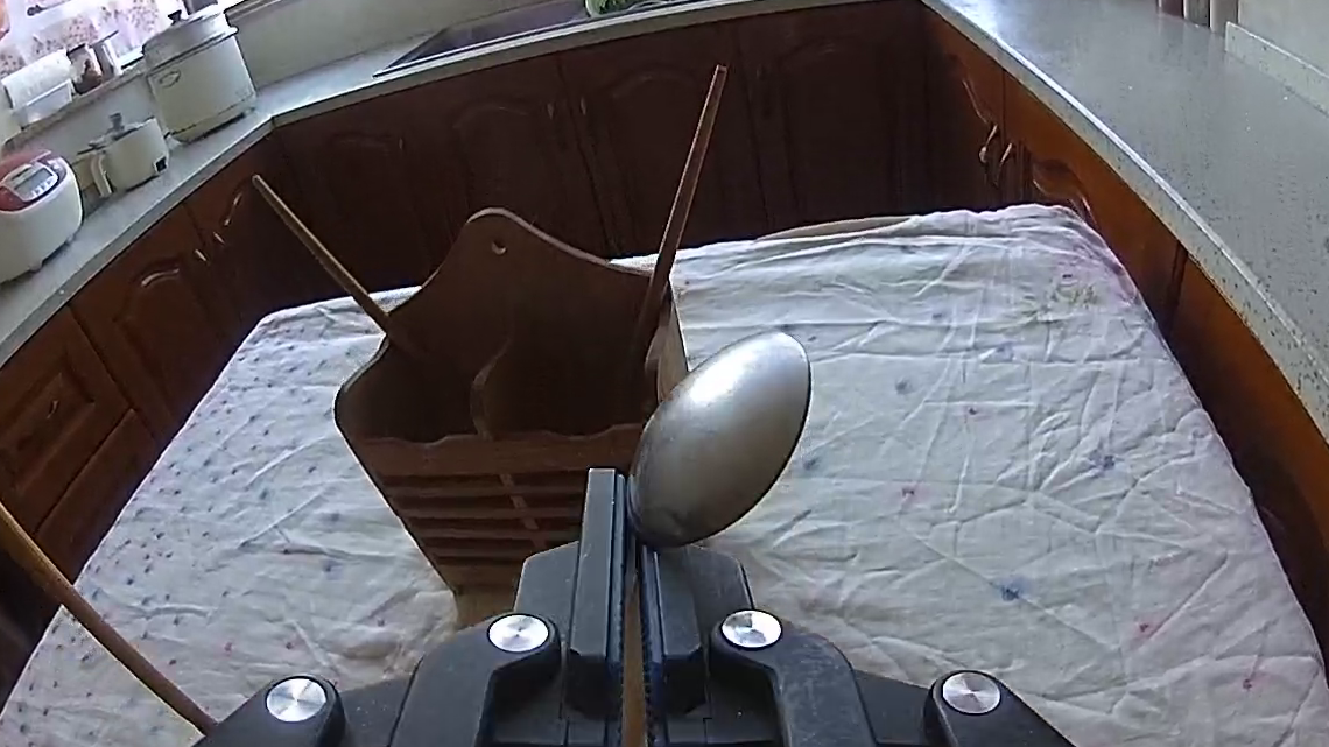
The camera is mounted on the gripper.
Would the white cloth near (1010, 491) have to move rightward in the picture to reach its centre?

no

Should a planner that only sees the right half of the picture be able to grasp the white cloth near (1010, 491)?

yes

